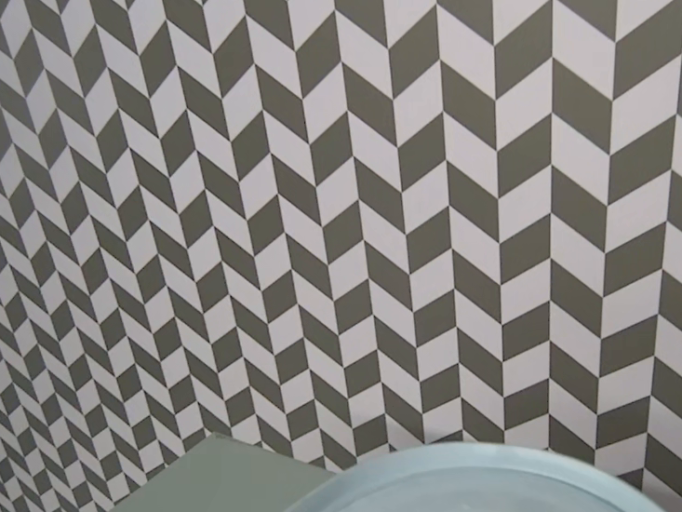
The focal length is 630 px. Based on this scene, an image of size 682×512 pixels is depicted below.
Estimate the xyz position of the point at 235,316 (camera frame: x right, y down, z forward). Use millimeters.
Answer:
(-61, 38, 405)

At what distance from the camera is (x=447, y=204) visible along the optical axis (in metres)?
0.298

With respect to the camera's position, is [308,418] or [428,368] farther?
[308,418]

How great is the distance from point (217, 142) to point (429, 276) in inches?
5.43

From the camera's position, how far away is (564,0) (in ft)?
0.795

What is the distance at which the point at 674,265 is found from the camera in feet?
0.803

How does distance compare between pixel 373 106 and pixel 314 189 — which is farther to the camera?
pixel 314 189

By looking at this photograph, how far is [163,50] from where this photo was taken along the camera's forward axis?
0.366 meters

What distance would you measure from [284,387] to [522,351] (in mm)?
166

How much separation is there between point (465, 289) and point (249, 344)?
0.160 meters

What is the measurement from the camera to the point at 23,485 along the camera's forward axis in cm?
63.7

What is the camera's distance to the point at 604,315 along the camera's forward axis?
269mm

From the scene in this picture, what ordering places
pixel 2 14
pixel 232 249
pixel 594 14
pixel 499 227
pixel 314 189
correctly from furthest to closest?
pixel 2 14 → pixel 232 249 → pixel 314 189 → pixel 499 227 → pixel 594 14

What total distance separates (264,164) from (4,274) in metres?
0.275

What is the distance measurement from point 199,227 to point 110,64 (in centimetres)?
9.4

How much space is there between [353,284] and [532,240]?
107 mm

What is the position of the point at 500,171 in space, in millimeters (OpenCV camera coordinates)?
(74, -35, 278)

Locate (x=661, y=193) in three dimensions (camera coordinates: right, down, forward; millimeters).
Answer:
(132, -25, 240)

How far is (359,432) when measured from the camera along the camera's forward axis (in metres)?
0.380

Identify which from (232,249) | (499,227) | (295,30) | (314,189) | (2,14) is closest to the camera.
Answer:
(499,227)

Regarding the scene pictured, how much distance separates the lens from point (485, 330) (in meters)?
0.307

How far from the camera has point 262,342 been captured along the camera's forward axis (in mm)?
400

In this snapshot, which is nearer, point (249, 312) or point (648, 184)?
point (648, 184)
